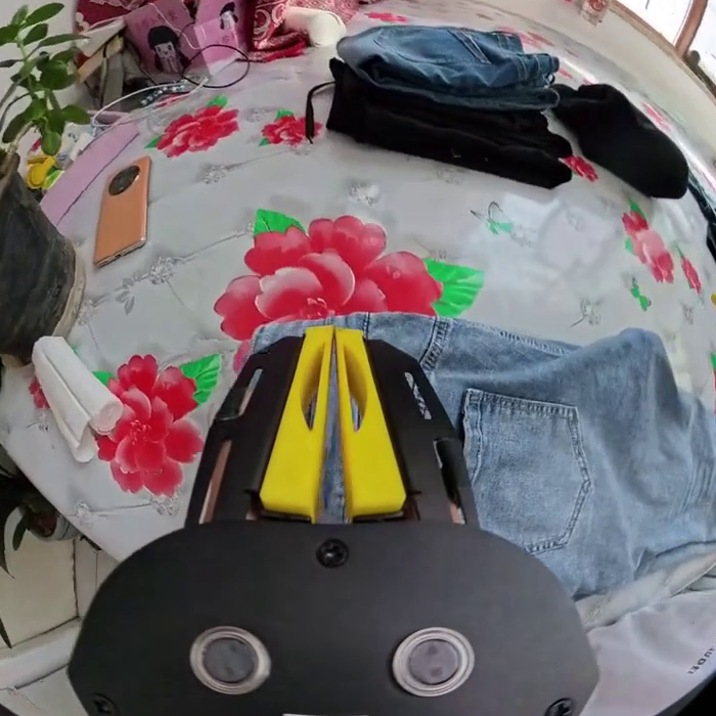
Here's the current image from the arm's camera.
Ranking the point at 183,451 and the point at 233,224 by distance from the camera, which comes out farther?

the point at 233,224

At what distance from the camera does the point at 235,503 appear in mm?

61 mm

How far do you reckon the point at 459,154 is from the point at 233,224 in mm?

327 mm

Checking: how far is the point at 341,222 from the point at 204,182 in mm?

215 mm

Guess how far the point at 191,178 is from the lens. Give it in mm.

322 mm

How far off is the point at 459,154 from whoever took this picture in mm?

332 mm

